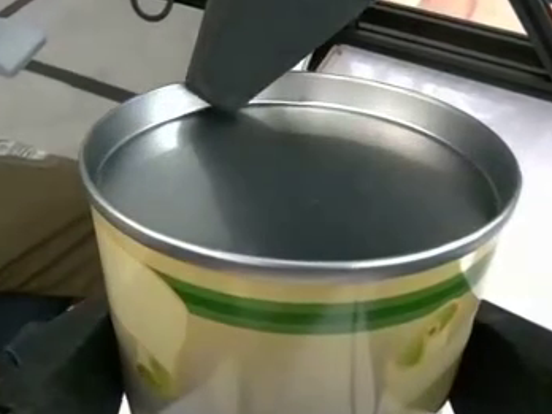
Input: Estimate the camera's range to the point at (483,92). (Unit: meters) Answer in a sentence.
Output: I'd say 0.496 meters.
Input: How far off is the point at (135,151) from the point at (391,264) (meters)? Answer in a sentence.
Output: I get 0.051 meters.
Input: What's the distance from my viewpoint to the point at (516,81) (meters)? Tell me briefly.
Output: Somewhere near 0.497 meters.
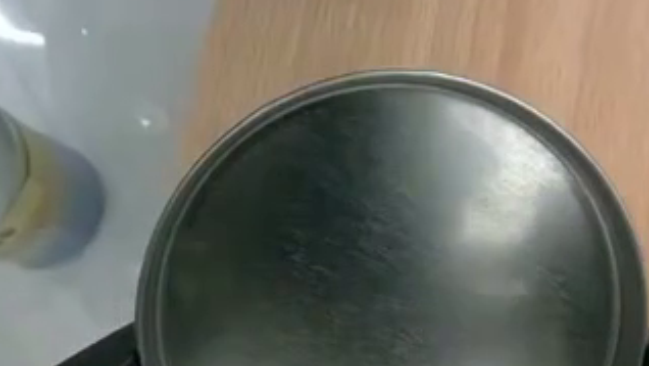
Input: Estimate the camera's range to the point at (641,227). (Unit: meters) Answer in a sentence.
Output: I'd say 0.204 meters.
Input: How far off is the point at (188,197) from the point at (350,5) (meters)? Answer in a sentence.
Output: I get 0.144 meters.
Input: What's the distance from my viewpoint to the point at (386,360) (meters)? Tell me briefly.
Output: Somewhere near 0.086 meters.
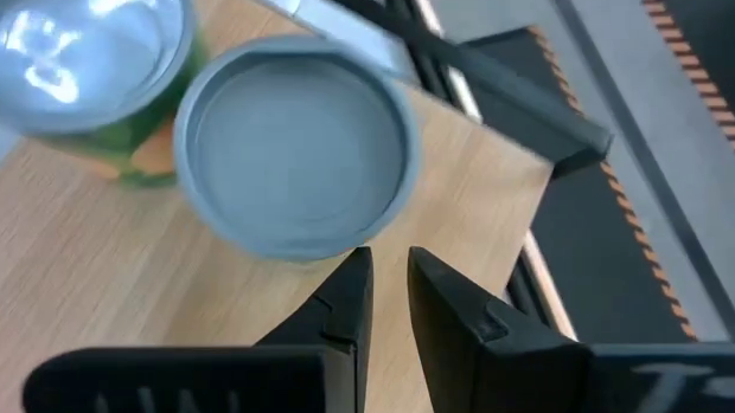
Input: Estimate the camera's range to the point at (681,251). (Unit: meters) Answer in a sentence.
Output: I'd say 1.300 meters.
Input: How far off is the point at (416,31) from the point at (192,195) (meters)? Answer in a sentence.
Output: I get 0.101 meters.
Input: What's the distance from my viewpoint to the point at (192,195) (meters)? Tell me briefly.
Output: Somewhere near 0.095 meters.
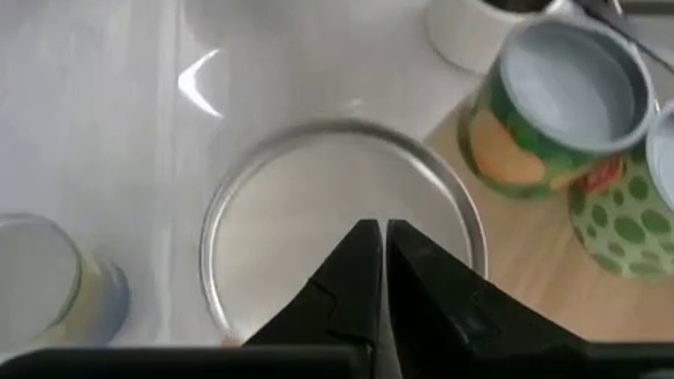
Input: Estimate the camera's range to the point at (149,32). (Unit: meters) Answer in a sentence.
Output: I'd say 0.421 meters.
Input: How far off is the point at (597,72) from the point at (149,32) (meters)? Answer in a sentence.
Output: I get 0.360 meters.
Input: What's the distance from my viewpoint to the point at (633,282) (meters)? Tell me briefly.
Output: Somewhere near 0.222 meters.
